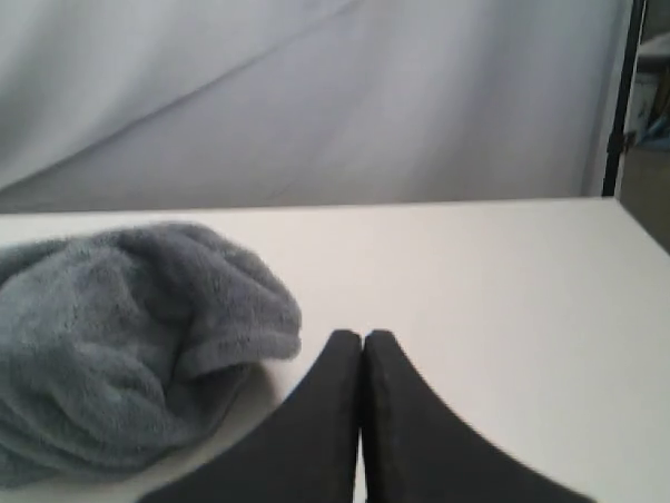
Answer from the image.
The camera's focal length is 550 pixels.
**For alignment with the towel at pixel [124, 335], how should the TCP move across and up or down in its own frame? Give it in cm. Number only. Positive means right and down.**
[-14.0, 9.6]

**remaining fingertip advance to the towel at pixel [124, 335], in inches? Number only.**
7.8

